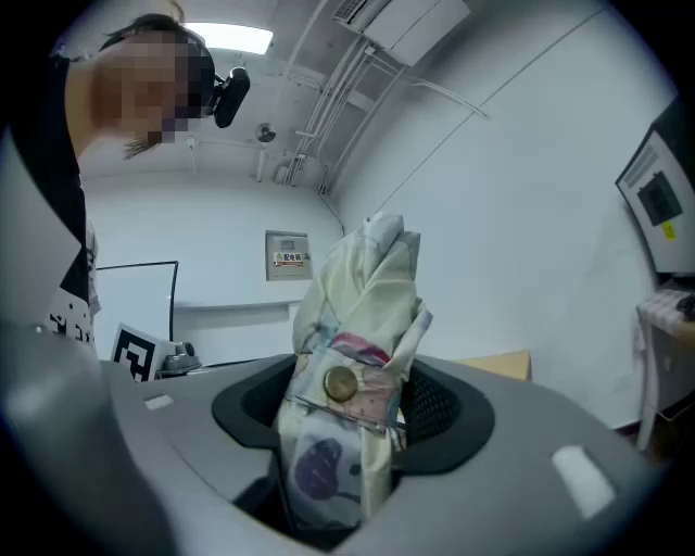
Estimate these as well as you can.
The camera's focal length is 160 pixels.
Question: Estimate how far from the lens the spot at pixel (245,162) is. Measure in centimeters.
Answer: approx. 150cm

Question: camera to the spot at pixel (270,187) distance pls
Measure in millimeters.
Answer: approx. 1773mm

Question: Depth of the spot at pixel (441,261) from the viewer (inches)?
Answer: approx. 39in

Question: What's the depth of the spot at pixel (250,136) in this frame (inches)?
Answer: approx. 49in

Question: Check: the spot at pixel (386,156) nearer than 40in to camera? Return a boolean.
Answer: false

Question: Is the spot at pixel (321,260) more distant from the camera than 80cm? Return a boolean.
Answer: true

